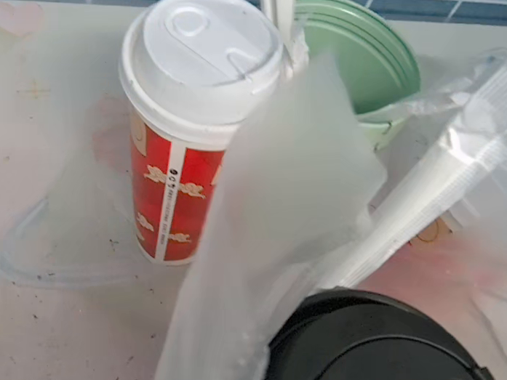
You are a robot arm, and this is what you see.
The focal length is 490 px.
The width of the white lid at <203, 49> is 2.7 in.
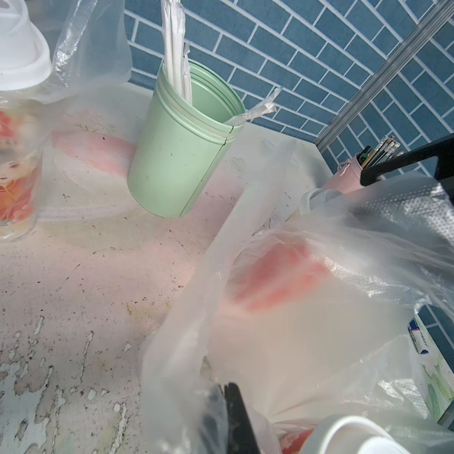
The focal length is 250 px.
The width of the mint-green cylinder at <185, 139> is 3.9 in.
